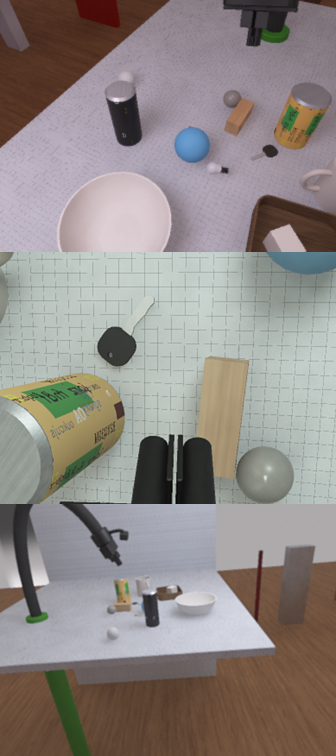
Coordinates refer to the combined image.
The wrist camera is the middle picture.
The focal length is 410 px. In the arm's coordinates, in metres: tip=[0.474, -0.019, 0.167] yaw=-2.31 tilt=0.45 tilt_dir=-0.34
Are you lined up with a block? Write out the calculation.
Block: pixel (223, 410)
Spot straight below the gripper: (226, 385)
Gap right in the picture ≈ -0.001 m
Gap up in the picture ≈ -0.016 m
Picture right, in the arm's axes = (cos(yaw), sin(yaw)) = (cos(-2.31), sin(-2.31)) = (-0.674, -0.739)
Picture up, in the arm's axes = (-sin(yaw), cos(yaw)) = (0.739, -0.674)
Move = gap right × picture right + gap up × picture up = -0.001 × (-0.674, -0.739) + (-0.016) × (0.739, -0.674) = (-0.011, 0.012) m
Target = tip + move = (0.474, -0.019) + (-0.011, 0.012) = (0.463, -0.007) m
Length of the move = √((-0.011)² + 0.012²) = 0.016 m
Lined up (within 0.02 m)? 0.016 < 0.02, so yes
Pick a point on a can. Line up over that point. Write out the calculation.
Can: pixel (26, 441)
Spot straight below the gripper: (226, 385)
Gap right in the picture ≈ -0.089 m
Gap up in the picture ≈ -0.021 m
Picture right, in the arm's axes = (cos(yaw), sin(yaw)) = (cos(-2.31), sin(-2.31)) = (-0.674, -0.739)
Picture up, in the arm's axes = (-sin(yaw), cos(yaw)) = (0.739, -0.674)
Move = gap right × picture right + gap up × picture up = -0.089 × (-0.674, -0.739) + (-0.021) × (0.739, -0.674) = (0.044, 0.080) m
Target = tip + move = (0.474, -0.019) + (0.044, 0.080) = (0.518, 0.061) m
Length of the move = √(0.044² + 0.080²) = 0.091 m
Lined up before the move (within 0.02 m)? 0.091 ≥ 0.02, so no
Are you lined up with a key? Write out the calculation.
Key: pixel (123, 337)
Spot straight below the gripper: (226, 385)
Gap right in the picture ≈ -0.080 m
Gap up in the picture ≈ 0.028 m
Picture right, in the arm's axes = (cos(yaw), sin(yaw)) = (cos(-2.31), sin(-2.31)) = (-0.674, -0.739)
Picture up, in the arm's axes = (-sin(yaw), cos(yaw)) = (0.739, -0.674)
Move = gap right × picture right + gap up × picture up = -0.080 × (-0.674, -0.739) + 0.028 × (0.739, -0.674) = (0.075, 0.040) m
Target = tip + move = (0.474, -0.019) + (0.075, 0.040) = (0.549, 0.021) m
Length of the move = √(0.075² + 0.040²) = 0.085 m
Lined up (within 0.02 m)? 0.085 ≥ 0.02, so no
